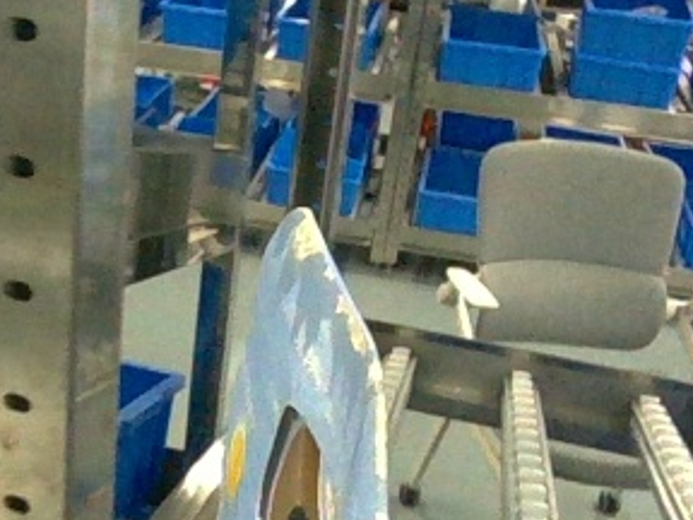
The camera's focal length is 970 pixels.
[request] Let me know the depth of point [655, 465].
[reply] Around 1.013 m
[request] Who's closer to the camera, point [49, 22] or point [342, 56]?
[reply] Point [49, 22]
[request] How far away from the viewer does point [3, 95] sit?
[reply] Around 0.347 m
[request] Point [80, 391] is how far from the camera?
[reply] Around 0.394 m
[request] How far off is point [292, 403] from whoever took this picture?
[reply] Around 0.124 m
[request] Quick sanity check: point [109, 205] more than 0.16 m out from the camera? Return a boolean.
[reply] True
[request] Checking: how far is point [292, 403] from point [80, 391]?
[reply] Around 0.292 m
